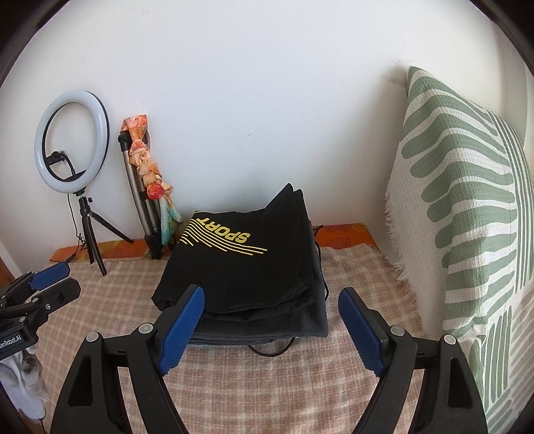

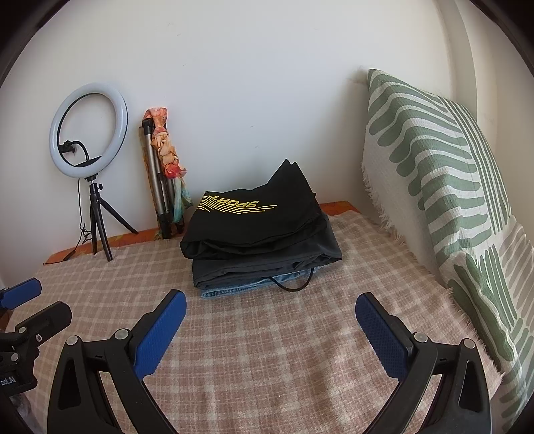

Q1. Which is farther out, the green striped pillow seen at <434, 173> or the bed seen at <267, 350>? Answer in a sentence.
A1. The green striped pillow is further away.

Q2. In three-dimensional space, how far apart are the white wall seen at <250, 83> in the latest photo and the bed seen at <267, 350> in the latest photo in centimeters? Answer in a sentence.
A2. That's roughly 53.1 cm.

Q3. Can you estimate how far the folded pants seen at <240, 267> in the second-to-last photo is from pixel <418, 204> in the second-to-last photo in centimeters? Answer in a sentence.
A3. It's about 33.1 cm.

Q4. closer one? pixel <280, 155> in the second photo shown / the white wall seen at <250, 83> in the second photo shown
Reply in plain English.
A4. The white wall seen at <250, 83> in the second photo shown, by the look of it.

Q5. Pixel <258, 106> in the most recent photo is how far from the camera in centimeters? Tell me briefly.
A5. 43.4 cm, roughly.

